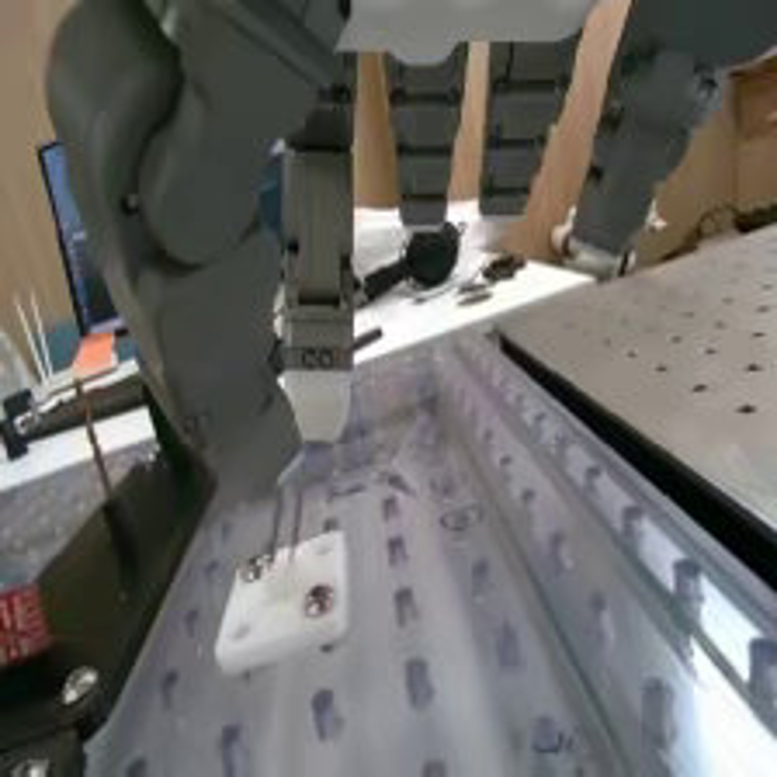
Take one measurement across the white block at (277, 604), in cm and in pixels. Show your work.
True size ~ 4.1 cm
Edge pixels: (219, 624), (344, 582)
Size in pixels = sqrt((344 - 219)**2 + (624 - 582)**2) = 132 px
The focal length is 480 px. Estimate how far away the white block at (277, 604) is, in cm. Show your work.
Distance from the camera = focal length * true size / size in pixels = 480 * 4.1 / 132 = 14.9 cm
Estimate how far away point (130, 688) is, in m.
0.148
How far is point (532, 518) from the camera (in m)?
0.163
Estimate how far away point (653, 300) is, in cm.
31.8
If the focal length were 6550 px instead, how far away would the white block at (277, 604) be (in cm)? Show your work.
Distance from the camera = focal length * true size / size in pixels = 6550 * 4.1 / 132 = 203.4 cm
